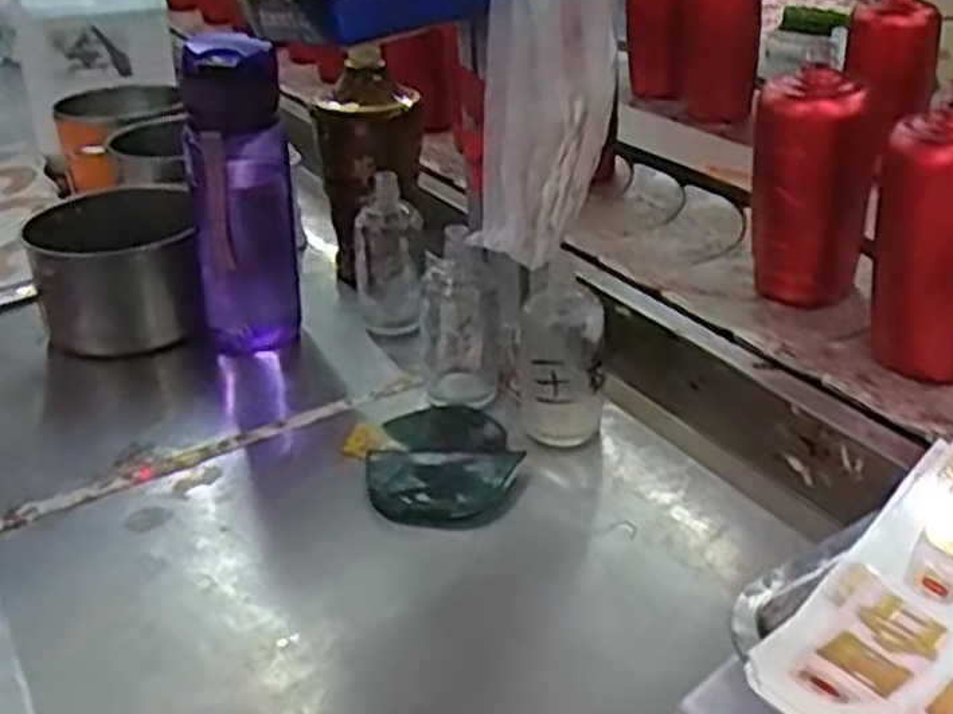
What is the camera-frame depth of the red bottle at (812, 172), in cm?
71.5
